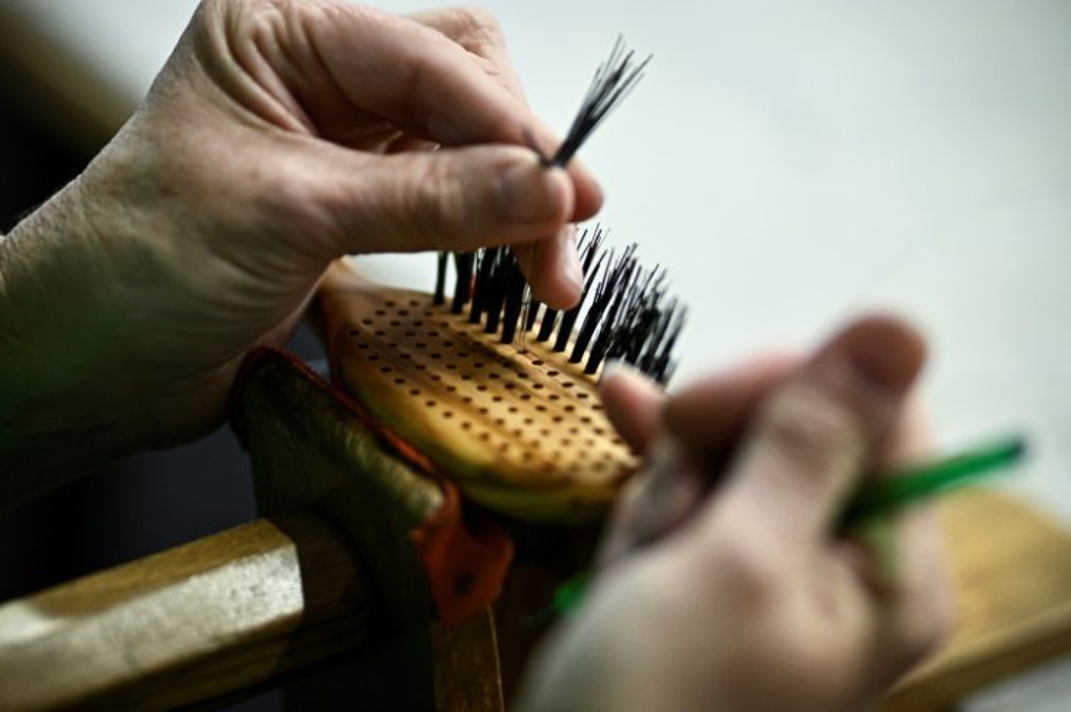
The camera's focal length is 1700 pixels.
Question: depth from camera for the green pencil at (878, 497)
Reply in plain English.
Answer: 0.331 meters, roughly.

